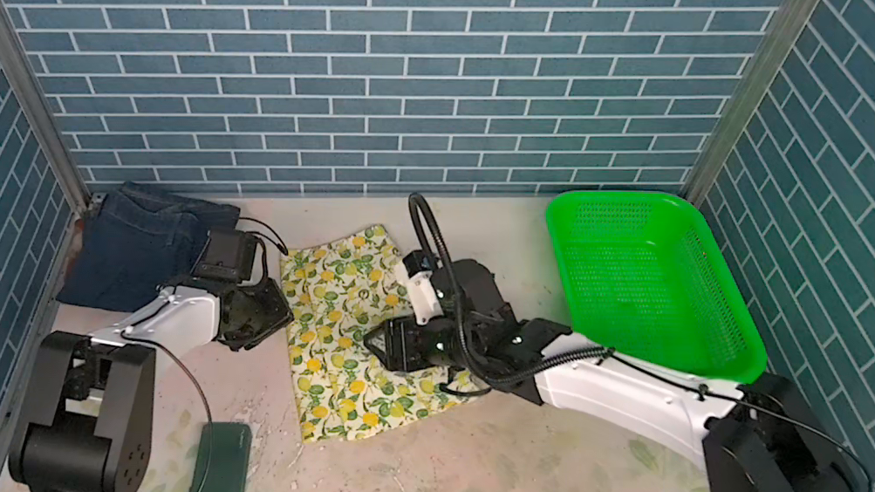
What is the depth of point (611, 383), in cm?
56.8
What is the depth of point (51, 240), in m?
1.189
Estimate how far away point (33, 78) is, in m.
1.062
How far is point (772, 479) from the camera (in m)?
0.465
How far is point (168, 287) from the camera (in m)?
0.720
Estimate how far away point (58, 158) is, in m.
1.176
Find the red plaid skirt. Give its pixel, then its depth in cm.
(80, 224), 112.0 cm
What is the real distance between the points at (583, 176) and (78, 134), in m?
0.953
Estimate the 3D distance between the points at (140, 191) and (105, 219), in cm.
8.5
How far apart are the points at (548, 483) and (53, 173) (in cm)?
100.3
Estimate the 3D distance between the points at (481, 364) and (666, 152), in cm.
76.2
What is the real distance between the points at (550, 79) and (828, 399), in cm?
63.5
